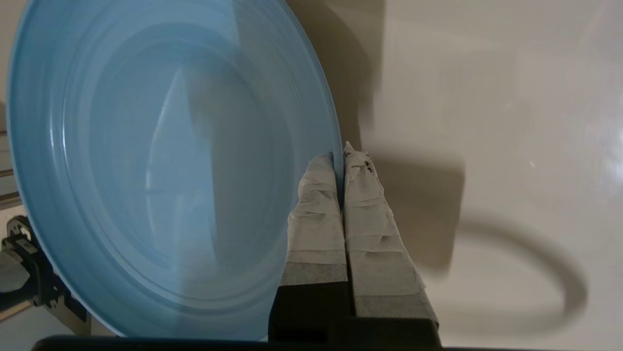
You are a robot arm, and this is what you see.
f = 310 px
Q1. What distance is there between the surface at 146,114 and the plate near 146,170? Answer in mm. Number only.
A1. 36

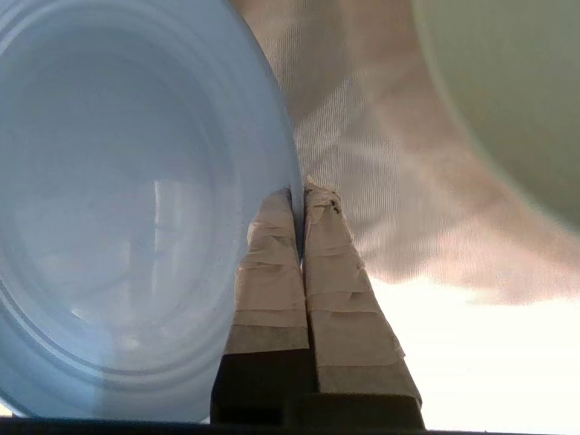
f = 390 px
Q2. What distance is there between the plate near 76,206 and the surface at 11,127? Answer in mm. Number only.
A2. 47

